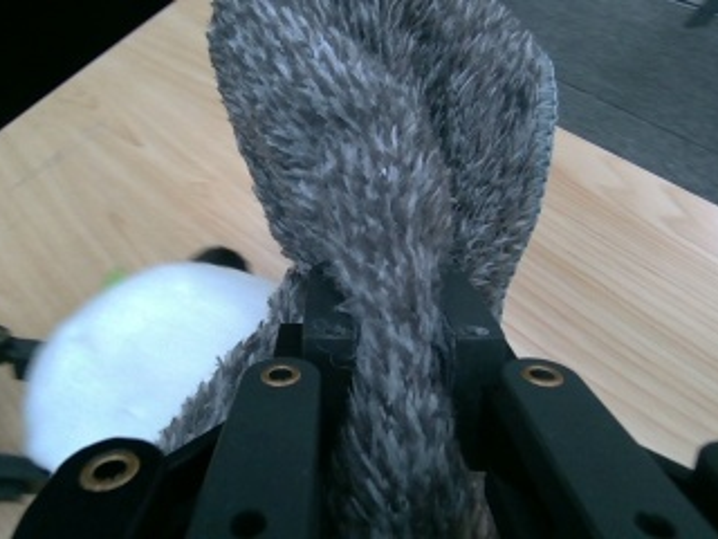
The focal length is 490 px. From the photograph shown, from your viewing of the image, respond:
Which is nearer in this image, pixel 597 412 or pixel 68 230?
pixel 597 412

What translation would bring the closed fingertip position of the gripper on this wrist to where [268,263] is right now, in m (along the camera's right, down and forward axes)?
(-0.063, -0.010, 0.200)

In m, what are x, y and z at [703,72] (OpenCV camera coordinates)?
(0.793, -0.453, 1.143)

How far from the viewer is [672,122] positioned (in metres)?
1.09

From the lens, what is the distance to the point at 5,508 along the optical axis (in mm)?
263

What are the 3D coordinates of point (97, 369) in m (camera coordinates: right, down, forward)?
(-0.102, 0.039, 0.187)

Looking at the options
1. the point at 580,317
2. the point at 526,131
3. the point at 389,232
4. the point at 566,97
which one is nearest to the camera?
the point at 389,232

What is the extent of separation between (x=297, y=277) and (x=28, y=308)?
0.30 meters

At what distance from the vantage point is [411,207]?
0.283ft

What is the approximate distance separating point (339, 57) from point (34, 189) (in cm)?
37.6

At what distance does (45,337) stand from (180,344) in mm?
182

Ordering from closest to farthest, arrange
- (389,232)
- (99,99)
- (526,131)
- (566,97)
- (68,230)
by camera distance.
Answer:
(389,232) < (526,131) < (68,230) < (99,99) < (566,97)

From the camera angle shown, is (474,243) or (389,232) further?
(474,243)

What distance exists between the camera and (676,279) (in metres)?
0.27

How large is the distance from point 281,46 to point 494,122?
1.87 inches

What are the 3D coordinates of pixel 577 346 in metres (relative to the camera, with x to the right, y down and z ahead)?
(0.117, 0.041, 0.265)

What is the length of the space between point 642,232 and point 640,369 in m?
0.08

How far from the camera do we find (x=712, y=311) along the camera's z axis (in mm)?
264

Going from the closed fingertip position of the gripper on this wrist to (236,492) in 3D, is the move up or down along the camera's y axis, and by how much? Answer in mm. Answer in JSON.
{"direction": "down", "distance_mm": 17}

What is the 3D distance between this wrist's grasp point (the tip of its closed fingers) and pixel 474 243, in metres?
0.02

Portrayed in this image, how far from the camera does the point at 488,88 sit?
0.10 meters

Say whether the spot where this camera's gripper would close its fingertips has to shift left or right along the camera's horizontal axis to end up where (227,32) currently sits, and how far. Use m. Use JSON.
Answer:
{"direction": "left", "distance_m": 0.031}

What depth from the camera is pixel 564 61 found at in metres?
1.22

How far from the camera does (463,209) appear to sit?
0.11 meters

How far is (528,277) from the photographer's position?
286 millimetres

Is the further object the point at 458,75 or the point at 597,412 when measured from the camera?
the point at 458,75
